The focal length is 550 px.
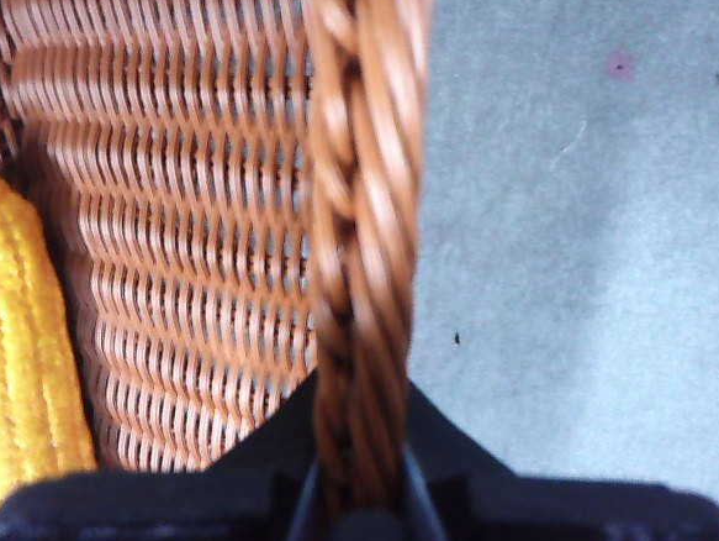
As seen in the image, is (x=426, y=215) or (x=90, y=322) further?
(x=426, y=215)

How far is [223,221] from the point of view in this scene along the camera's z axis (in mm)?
170

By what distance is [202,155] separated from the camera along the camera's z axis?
16.9cm

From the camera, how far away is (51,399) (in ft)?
0.628

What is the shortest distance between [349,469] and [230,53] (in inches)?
4.89

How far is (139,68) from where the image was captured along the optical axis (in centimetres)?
17.6

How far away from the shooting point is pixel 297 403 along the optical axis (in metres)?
0.101

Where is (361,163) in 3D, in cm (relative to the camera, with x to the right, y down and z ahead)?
(0.0, -1.5, 7.7)

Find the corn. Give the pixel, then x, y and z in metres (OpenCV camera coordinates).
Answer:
(8, 360), at (-0.114, 0.029, 0.182)

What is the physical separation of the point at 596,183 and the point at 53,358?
22.1 cm

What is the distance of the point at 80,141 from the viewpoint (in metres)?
0.190

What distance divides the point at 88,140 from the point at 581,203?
194 millimetres

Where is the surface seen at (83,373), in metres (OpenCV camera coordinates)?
(-0.101, 0.038, 0.205)

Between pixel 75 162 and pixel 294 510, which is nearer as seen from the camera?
pixel 294 510

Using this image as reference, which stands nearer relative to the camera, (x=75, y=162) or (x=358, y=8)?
(x=358, y=8)

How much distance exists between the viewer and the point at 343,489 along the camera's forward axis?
0.089m

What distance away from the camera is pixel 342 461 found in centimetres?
8.8

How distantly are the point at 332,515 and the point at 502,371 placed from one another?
0.599 feet
